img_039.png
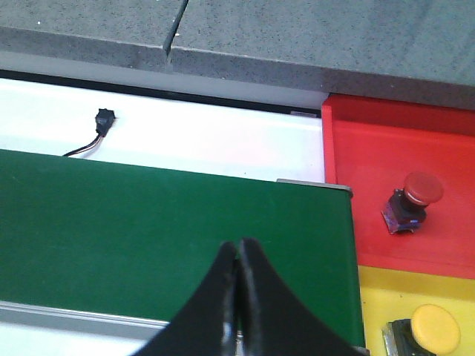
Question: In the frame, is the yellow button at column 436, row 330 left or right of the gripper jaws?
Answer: Right.

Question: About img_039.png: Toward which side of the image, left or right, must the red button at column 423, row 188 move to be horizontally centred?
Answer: Left.

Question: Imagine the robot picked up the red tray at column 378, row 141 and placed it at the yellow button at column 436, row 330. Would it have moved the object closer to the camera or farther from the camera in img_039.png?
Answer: Closer.

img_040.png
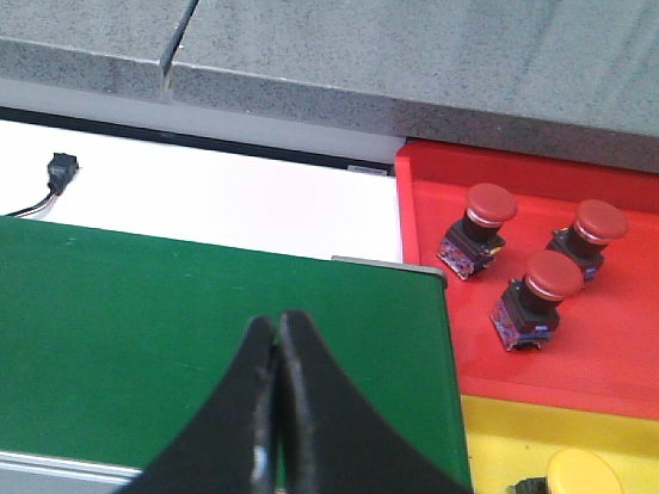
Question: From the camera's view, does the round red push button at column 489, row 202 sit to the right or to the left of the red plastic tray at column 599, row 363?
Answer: Left.

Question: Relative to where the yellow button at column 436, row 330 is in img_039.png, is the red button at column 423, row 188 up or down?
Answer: Up.

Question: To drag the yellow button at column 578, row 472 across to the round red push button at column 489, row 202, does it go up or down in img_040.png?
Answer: Up.

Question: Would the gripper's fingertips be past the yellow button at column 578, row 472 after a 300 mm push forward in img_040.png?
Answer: Yes.

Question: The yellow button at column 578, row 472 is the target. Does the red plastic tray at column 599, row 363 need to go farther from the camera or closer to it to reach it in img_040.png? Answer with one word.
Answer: Closer.

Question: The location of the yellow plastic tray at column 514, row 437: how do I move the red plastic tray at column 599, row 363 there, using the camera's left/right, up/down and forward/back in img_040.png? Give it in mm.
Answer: Left by 83 mm; down by 35 mm; back by 48 mm.

